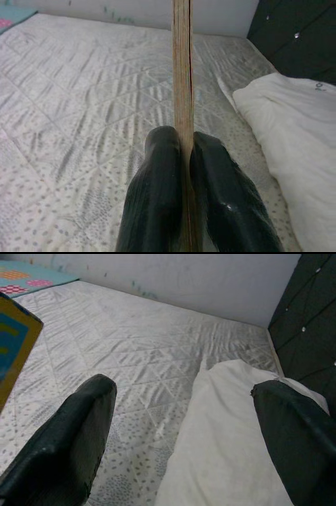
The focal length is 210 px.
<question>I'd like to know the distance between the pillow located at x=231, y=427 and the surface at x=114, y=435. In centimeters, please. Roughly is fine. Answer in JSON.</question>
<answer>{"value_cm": 26}</answer>
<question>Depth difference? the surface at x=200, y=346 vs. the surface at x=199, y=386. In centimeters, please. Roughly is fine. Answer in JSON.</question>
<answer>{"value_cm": 35}</answer>
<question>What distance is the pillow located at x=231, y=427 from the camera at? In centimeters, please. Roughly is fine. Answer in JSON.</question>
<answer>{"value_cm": 36}</answer>
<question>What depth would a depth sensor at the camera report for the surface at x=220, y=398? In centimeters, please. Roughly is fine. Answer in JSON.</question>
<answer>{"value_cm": 43}</answer>
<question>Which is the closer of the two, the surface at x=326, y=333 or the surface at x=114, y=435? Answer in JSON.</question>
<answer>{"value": "surface at x=114, y=435"}</answer>
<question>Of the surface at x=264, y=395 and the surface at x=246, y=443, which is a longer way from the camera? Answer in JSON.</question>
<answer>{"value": "surface at x=246, y=443"}</answer>
